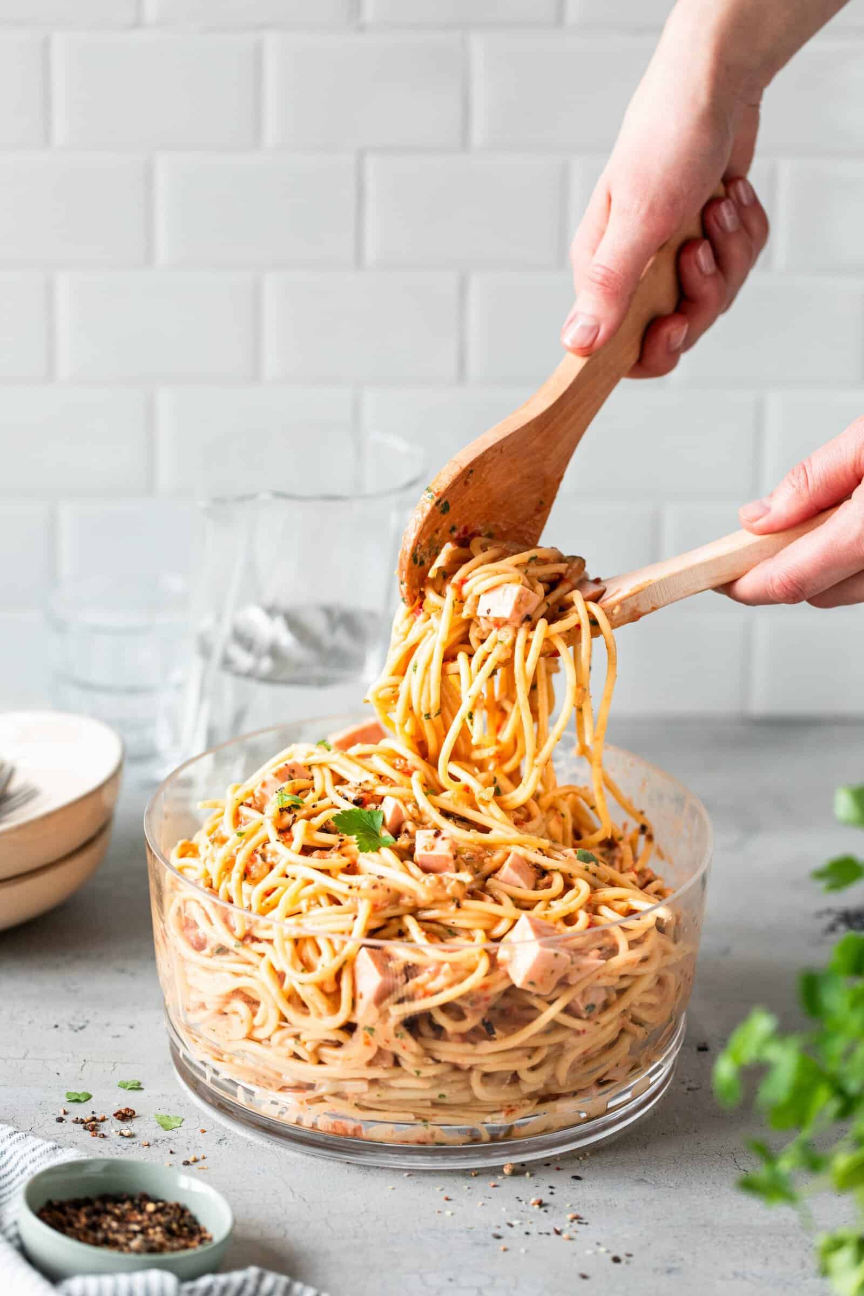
What's nearer the camera in this picture, the clear glass serving bowl located at 410,1007 or the wooden salad server located at 531,439?

the clear glass serving bowl

Give your best guess for how wide the glass pitcher located at 294,574 is. Answer in cm.

11.0 cm

Does the clear glass serving bowl located at 410,1007 fit in 30 cm of space side to side? Return a boolean.

true

